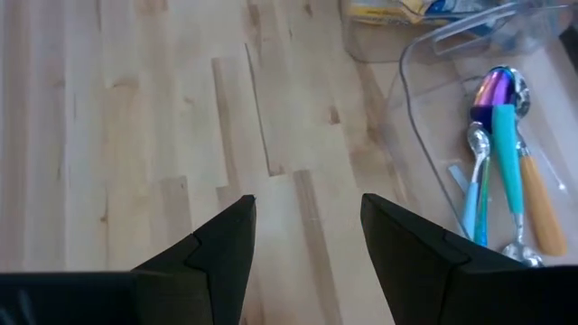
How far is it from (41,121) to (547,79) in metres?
0.577

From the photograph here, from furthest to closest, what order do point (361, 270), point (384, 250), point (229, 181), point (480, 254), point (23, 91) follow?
point (23, 91) → point (229, 181) → point (361, 270) → point (384, 250) → point (480, 254)

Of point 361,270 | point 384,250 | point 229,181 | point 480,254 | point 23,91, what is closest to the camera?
point 480,254

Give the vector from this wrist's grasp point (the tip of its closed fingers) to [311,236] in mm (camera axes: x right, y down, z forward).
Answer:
(14, 57, 185)

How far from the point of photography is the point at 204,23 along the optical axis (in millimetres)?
360

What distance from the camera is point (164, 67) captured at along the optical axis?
1.138 feet

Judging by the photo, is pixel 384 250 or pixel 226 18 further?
pixel 226 18

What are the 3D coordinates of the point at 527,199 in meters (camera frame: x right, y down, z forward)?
(0.239, 0.038, 0.289)

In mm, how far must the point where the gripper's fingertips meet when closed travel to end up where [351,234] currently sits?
199

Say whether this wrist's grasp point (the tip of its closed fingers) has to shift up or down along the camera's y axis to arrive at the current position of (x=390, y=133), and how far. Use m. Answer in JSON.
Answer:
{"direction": "up", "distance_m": 0.048}

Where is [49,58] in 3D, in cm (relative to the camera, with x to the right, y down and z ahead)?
(-29.1, -12.6, 35.6)

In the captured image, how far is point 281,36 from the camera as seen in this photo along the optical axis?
0.351m

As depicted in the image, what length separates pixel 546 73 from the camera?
0.326 meters

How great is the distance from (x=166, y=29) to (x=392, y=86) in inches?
11.00

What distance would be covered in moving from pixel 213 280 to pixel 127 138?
0.314m

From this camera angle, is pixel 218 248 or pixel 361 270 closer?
pixel 218 248

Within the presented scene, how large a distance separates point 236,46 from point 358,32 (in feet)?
0.482

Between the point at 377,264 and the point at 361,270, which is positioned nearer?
the point at 377,264

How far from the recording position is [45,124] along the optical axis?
33.5cm

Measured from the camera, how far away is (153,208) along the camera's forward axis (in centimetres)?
30.7

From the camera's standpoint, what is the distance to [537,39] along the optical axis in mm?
329

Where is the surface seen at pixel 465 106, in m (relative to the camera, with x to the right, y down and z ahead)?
(0.196, -0.060, 0.320)

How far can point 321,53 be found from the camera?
34.3 cm

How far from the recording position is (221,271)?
68mm

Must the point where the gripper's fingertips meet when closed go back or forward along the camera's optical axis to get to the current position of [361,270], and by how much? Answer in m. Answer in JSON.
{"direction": "forward", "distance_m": 0.175}

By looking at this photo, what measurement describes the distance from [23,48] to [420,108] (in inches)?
18.99

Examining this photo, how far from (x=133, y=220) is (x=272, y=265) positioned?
152mm
